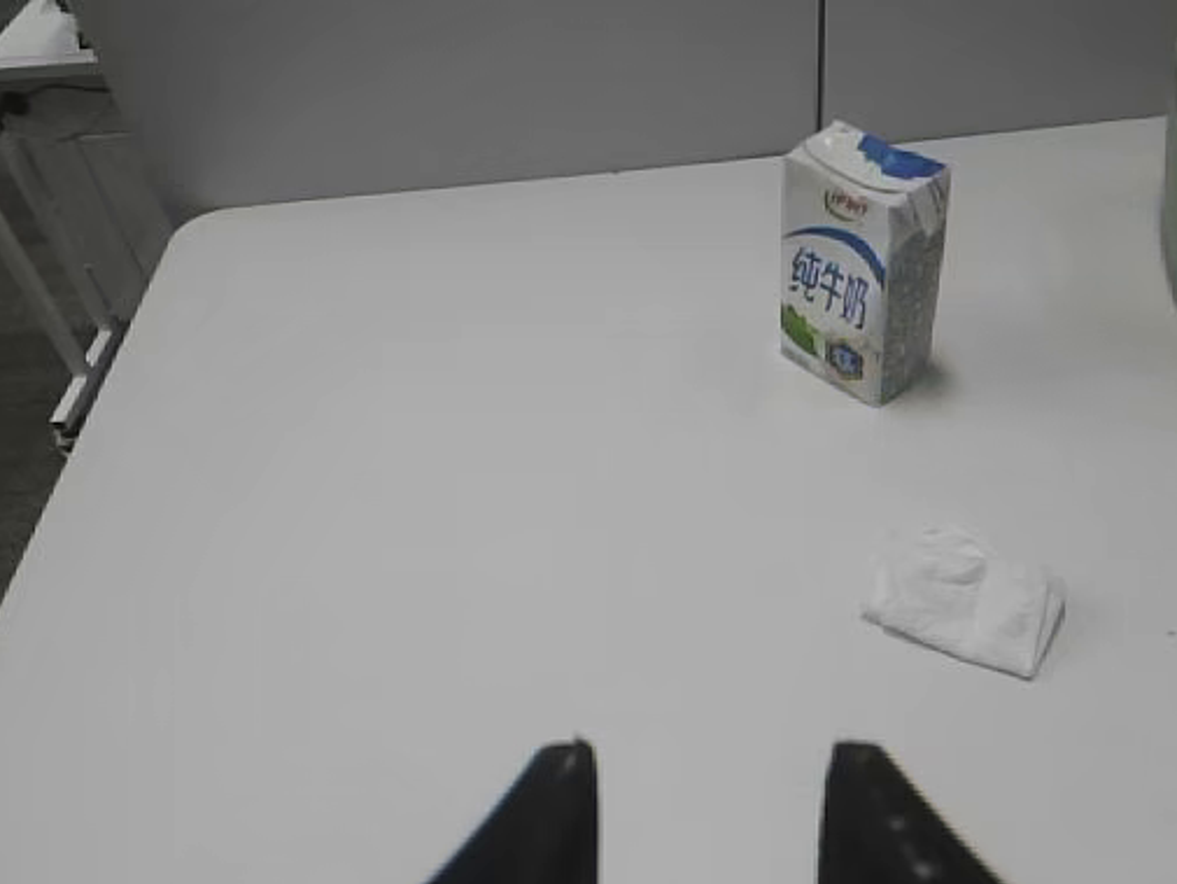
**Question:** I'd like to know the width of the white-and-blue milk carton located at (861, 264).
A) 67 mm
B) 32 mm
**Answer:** A)

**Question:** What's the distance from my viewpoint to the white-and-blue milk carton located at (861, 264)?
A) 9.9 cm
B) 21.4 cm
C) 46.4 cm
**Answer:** C)

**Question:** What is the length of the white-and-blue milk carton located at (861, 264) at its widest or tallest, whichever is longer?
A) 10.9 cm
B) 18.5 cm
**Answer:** A)

